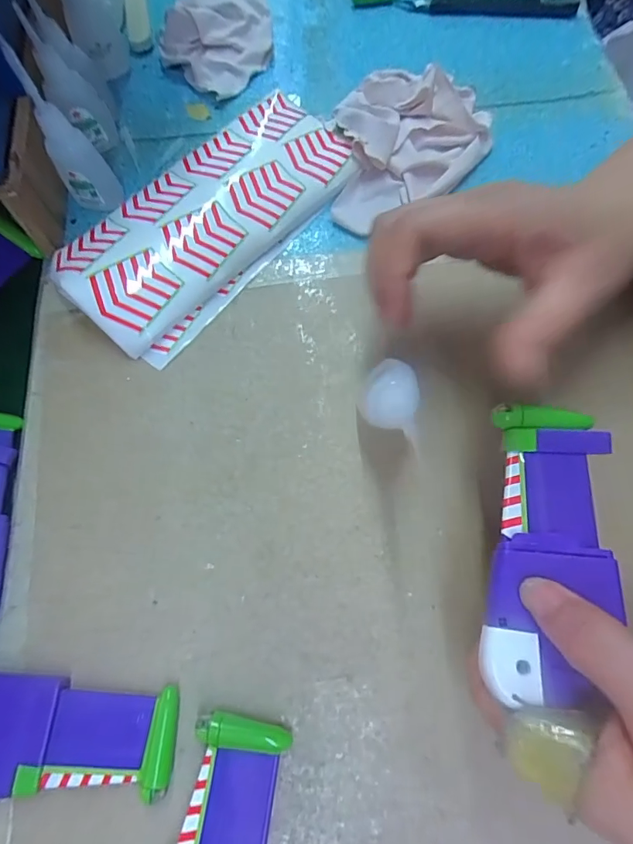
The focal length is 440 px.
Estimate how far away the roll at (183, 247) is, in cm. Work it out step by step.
Edge pixels: (94, 324), (307, 112)
Physical span: about 20.3 cm
Span in pixels = sqrt((307 - 94)^2 + (324 - 112)^2) = 301 px
Depth = focal length * physical span / span in pixels = 440 * 20.3 / 301 = 29.7 cm
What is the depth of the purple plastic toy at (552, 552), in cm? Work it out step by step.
Edge pixels: (565, 409), (548, 707)
Physical span: about 12.3 cm
Span in pixels = sqrt((565 - 548)^2 + (707 - 409)^2) = 298 px
Depth = focal length * physical span / span in pixels = 440 * 12.3 / 298 = 18.2 cm
